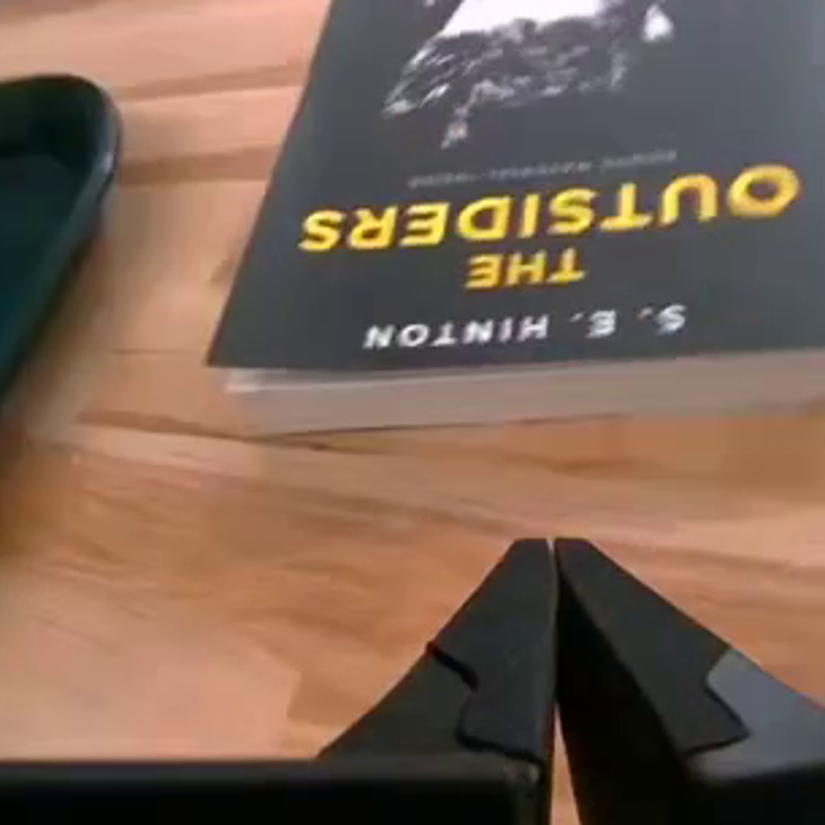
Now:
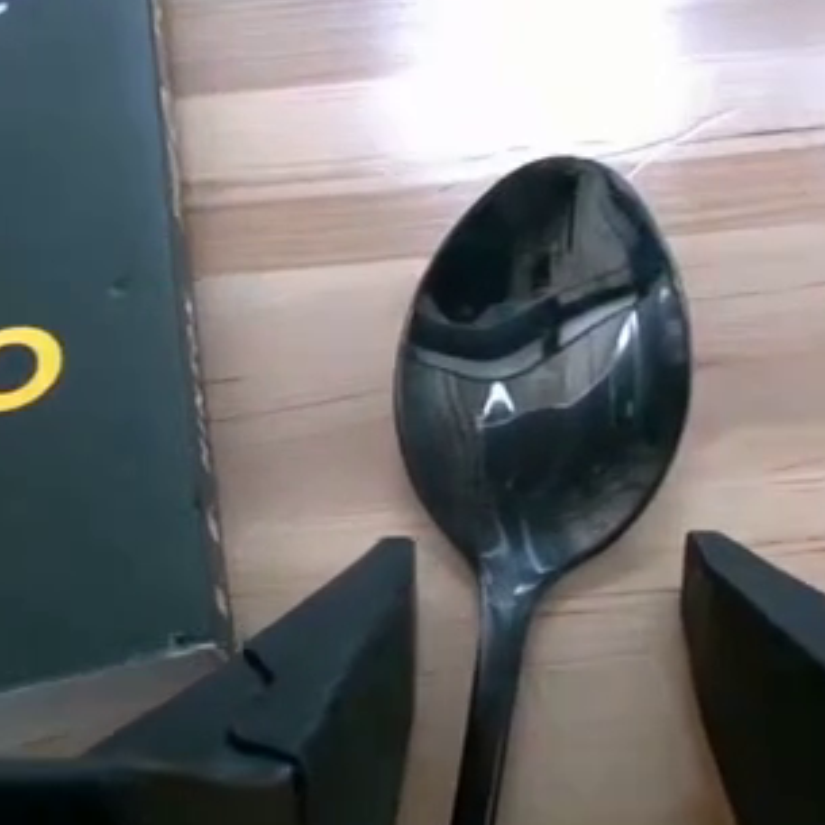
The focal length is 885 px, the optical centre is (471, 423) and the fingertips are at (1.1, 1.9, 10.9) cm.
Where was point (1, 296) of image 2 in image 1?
[752, 148]
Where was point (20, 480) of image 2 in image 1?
[774, 249]
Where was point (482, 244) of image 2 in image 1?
out of view
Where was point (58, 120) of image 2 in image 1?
[778, 46]
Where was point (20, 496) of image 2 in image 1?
[776, 257]
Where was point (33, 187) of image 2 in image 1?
[766, 87]
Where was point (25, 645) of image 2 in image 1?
[785, 330]
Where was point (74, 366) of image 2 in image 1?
[804, 190]
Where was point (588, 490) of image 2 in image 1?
out of view
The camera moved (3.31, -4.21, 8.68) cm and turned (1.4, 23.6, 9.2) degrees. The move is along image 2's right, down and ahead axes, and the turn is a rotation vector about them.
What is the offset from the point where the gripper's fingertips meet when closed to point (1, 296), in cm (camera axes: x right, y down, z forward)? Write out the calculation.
Match in image 1: (752, 148)
Lens distortion: small
Corrected for the turn = (752, 148) rotated by (-1.4, -23.6, -9.2) degrees = (335, 169)
Disparity in x = 335 − 1 = 334 px
Pixels from centre = 335 − 471 = -136 px
Depth = (focal length × move right − pixels from centre × move ahead) ÷ disparity = (885 × 3.31 − (-136) × 8.68) ÷ 334 = (2929.35 − (-1180.48)) ÷ 334 = 4109.83 ÷ 334 = 12.3 cm
Right of the camera = (x − centre x) × depth ÷ focal length = (1 − 471) × 12.3 ÷ 885 = -6.5 cm
Down from the camera = (y − centre y) × depth ÷ focal length = (296 − 423) × 12.3 ÷ 885 = -1.8 cm
Offset = (right, down, depth) − fingertips = (-6.5, -1.8, 12.3) − (1.1, 1.9, 10.9) = (-7.6, -3.7, 1.4) cm
Between the fingers? no
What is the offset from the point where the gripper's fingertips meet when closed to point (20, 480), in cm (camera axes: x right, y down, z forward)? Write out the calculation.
Match in image 1: (774, 249)
Lens distortion: small
Corrected for the turn = (774, 249) rotated by (-1.4, -23.6, -9.2) degrees = (371, 264)
Disparity in x = 371 − 20 = 351 px
Pixels from centre = 371 − 471 = -100 px
Depth = (focal length × move right − pixels from centre × move ahead) ÷ disparity = (885 × 3.31 − (-100) × 8.68) ÷ 351 = (2929.35 − (-868)) ÷ 351 = 3797.35 ÷ 351 = 10.8 cm
Right of the camera = (x − centre x) × depth ÷ focal length = (20 − 471) × 10.8 ÷ 885 = -5.5 cm
Down from the camera = (y − centre y) × depth ÷ focal length = (480 − 423) × 10.8 ÷ 885 = 0.7 cm
Offset = (right, down, depth) − fingertips = (-5.5, 0.7, 10.8) − (1.1, 1.9, 10.9) = (-6.6, -1.2, -0.1) cm
Between the fingers? no
